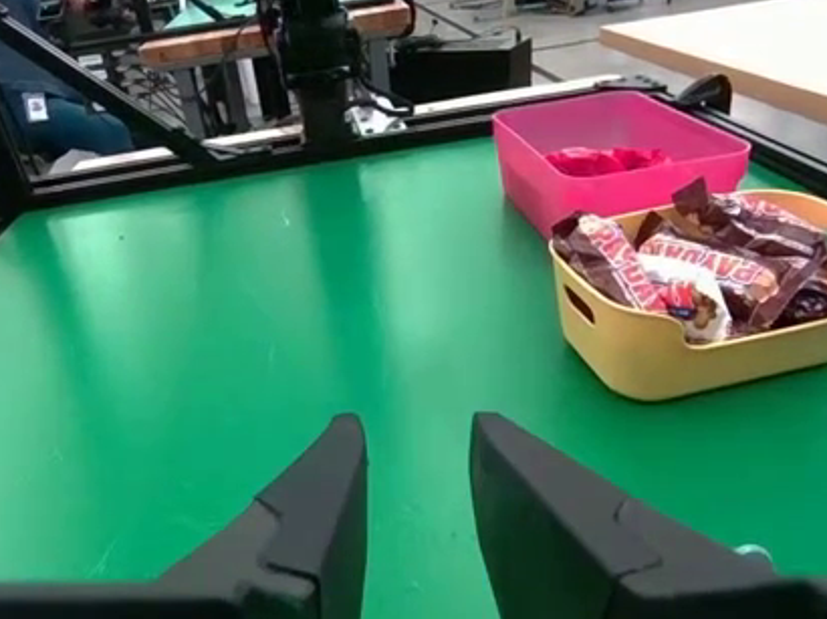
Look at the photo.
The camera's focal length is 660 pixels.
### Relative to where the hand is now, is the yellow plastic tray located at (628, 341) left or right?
Right

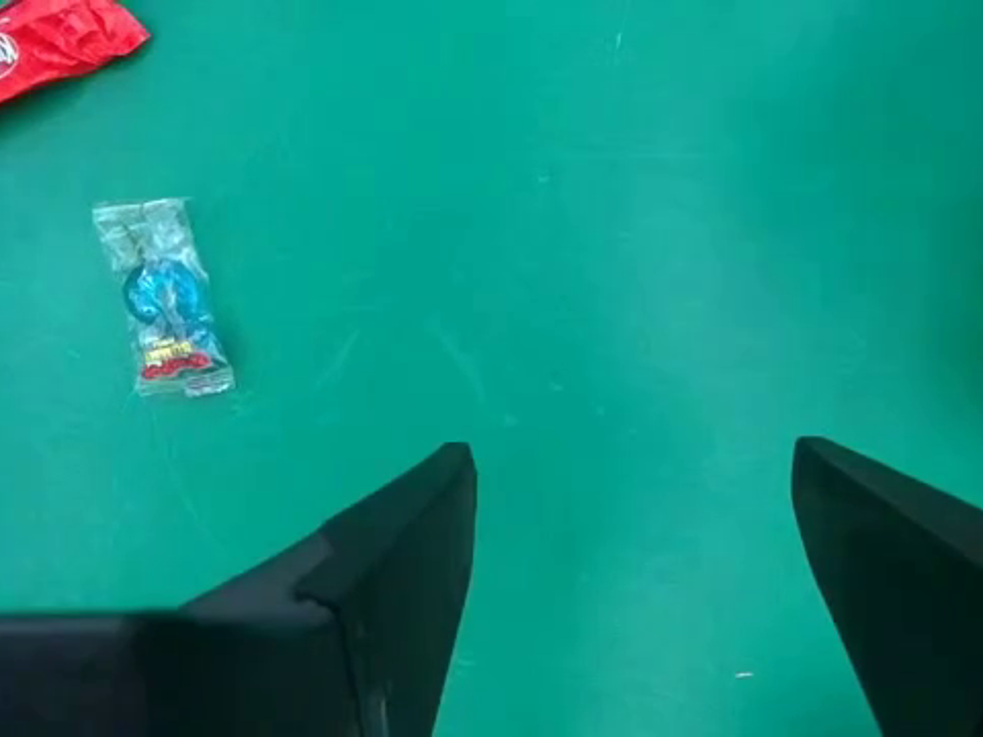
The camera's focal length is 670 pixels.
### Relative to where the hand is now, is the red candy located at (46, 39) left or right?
Left

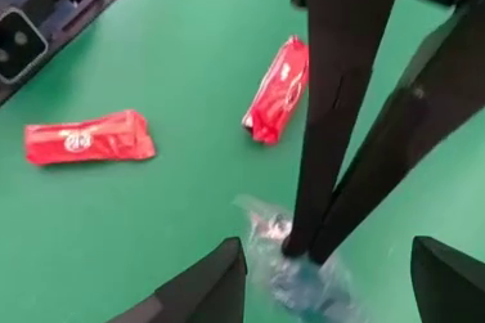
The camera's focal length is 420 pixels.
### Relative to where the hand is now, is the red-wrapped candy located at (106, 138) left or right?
Left

